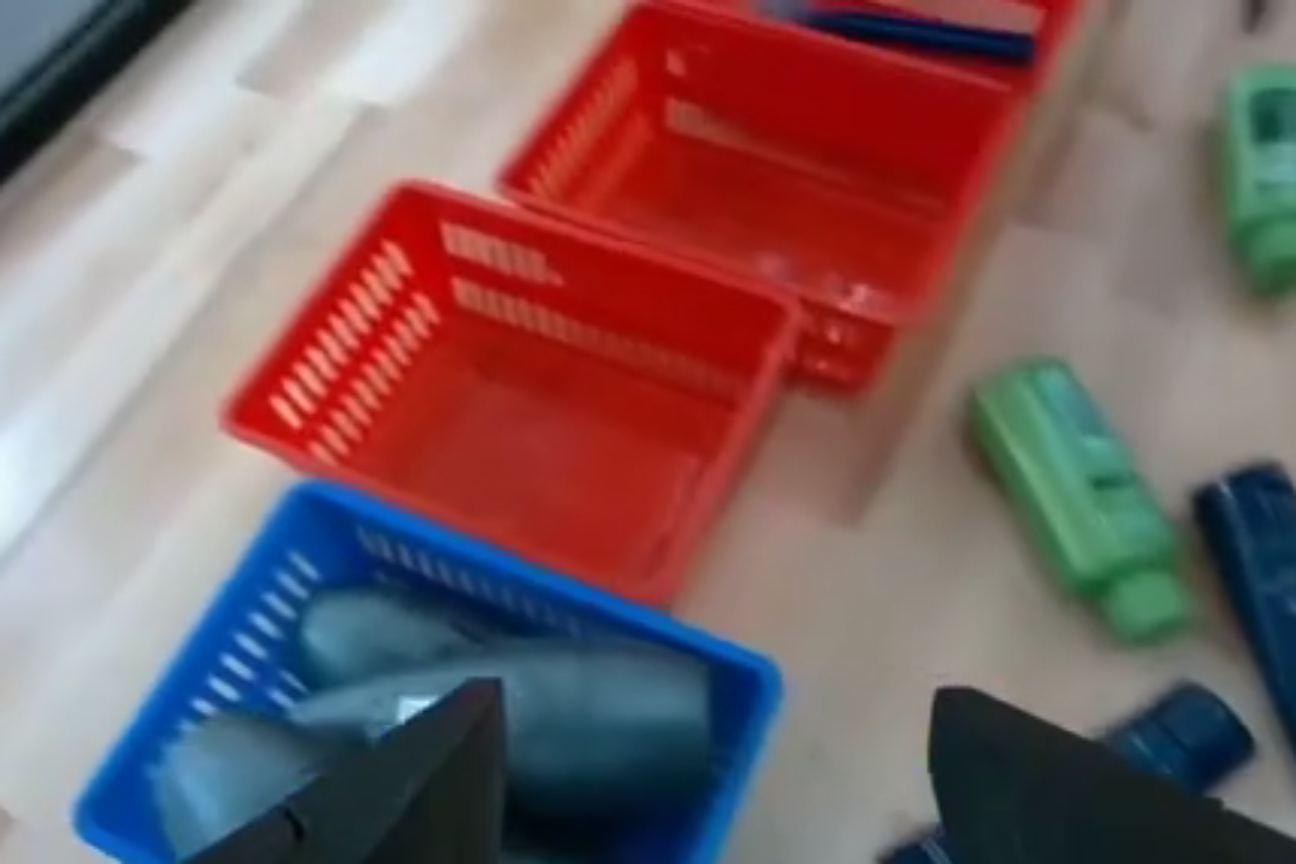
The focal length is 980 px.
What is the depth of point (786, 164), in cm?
40.1
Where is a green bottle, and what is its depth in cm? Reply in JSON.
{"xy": [1049, 442], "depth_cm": 31.6}
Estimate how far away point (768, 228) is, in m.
0.392
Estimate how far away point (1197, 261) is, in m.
0.379
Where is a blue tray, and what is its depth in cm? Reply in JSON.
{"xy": [336, 539], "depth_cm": 29.7}
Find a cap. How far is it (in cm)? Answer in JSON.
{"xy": [1143, 602], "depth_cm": 29.7}
